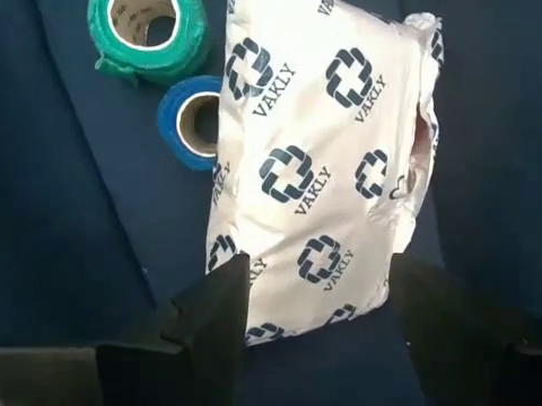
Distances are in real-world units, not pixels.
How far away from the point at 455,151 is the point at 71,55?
0.715 feet

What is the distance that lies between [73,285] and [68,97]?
0.108 metres

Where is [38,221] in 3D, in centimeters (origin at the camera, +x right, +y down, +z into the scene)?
(-10.6, 0.9, 17.1)

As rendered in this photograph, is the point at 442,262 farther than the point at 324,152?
Yes

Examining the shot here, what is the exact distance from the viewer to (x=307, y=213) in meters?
0.162

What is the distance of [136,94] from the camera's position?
21.4 cm

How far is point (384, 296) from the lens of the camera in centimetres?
20.3

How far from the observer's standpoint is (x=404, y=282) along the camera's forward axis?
94 millimetres

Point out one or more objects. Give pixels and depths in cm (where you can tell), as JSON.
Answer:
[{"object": "blue roll", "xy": [191, 122], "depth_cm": 17.4}, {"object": "white ring-patterned pouch", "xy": [318, 169]}, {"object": "green tape roll", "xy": [147, 35]}]

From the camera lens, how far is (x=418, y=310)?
86mm

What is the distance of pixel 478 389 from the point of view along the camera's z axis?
0.211 feet

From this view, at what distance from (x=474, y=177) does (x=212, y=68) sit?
0.150 metres

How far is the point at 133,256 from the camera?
233 millimetres

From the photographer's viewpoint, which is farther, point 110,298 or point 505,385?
point 110,298

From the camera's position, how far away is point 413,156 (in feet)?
0.595

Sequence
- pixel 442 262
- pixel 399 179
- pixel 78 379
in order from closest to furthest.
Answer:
pixel 78 379, pixel 399 179, pixel 442 262

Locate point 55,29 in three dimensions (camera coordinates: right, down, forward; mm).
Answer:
(-118, -95, 206)

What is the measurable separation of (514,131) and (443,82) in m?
0.048
